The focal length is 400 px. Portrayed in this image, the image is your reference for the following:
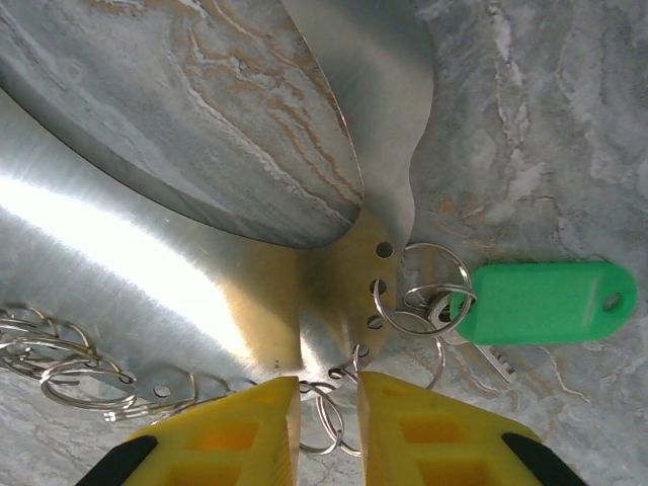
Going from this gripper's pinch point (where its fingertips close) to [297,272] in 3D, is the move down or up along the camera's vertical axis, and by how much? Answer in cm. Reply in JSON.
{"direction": "up", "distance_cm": 2.8}

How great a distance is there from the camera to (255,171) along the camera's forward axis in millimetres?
89

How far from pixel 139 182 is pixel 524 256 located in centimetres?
9.4

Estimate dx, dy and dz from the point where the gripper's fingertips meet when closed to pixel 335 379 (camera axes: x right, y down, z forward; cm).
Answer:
(0.2, 0.2, 1.7)

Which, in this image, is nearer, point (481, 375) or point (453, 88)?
point (453, 88)

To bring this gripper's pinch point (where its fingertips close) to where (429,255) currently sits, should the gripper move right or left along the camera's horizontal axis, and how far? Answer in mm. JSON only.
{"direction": "right", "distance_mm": 25}

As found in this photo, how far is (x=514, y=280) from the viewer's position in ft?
0.316

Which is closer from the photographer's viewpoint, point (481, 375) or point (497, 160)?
point (497, 160)

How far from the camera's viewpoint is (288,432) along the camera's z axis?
0.076m

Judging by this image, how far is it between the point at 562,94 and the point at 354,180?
48 millimetres

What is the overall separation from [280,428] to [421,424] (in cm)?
2.6

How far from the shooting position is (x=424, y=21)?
7.9cm

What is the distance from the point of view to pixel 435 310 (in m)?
0.103

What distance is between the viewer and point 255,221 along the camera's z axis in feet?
0.307

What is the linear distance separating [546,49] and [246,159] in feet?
0.221

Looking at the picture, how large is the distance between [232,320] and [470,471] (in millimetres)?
65

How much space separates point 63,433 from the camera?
4.58 inches

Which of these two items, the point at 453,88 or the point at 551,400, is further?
the point at 551,400

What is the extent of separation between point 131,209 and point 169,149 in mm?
17

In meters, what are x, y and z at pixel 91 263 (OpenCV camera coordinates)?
(-0.058, 0.005, 0.097)

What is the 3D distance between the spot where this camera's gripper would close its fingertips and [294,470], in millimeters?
18

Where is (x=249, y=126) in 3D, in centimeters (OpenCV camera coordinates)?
(-1.6, -2.5, 8.6)

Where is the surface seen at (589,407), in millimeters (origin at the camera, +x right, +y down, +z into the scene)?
(79, 49, 116)

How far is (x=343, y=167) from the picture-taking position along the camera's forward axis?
8.9 cm

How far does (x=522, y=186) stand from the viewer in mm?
92
